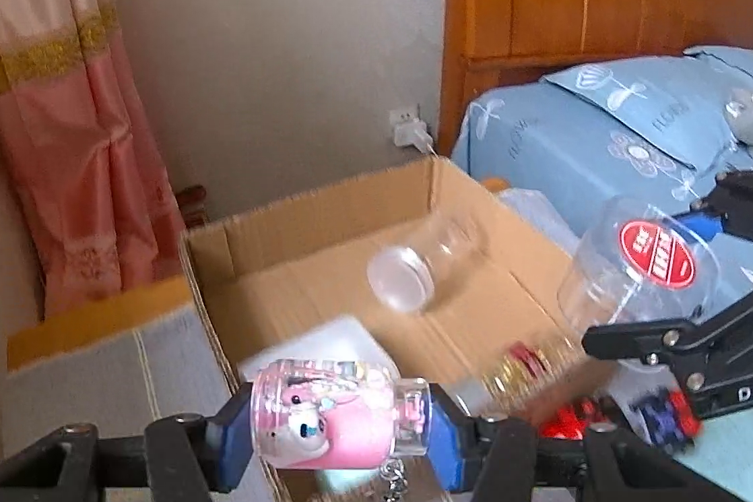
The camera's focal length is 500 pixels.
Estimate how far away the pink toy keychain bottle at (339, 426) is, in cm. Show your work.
Real size ~ 3.0 cm
Edges: (338, 468), (342, 361)
Apparent size = sqrt((342 - 338)**2 + (468 - 361)**2) = 107 px
Depth = focal length * real size / apparent size = 500 * 3.0 / 107 = 14.0 cm
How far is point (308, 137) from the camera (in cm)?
115.9
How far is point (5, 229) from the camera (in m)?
0.599
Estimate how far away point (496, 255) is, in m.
0.423
